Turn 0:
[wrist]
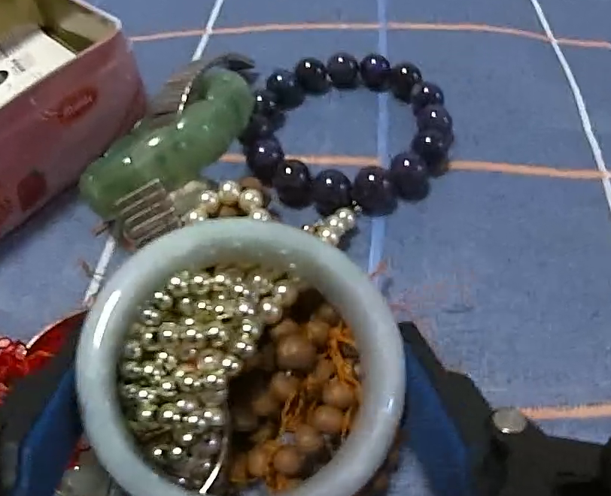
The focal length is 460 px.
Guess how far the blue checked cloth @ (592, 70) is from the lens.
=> 7.2 in
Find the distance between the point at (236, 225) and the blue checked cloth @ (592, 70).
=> 7.6 in
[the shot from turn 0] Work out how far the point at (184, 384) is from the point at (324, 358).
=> 1.5 in
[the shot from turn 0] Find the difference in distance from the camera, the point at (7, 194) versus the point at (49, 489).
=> 3.1 in
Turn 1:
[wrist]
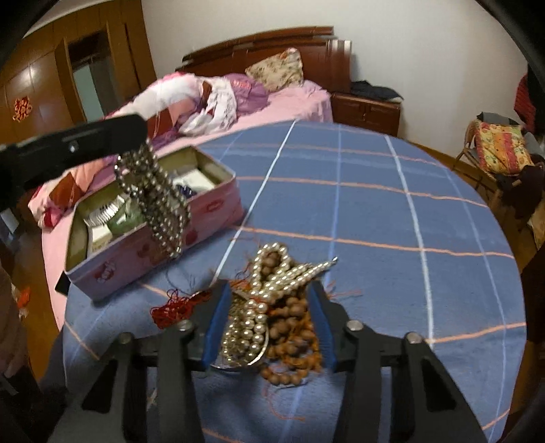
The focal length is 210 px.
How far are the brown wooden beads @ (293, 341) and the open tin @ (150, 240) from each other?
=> 5.6 in
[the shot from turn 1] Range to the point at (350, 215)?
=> 8.0 in
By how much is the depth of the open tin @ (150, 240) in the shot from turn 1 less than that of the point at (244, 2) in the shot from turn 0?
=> 2.6 in
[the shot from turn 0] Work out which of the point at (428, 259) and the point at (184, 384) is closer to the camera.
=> the point at (184, 384)
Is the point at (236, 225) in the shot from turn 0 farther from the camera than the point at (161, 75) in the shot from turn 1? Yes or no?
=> no
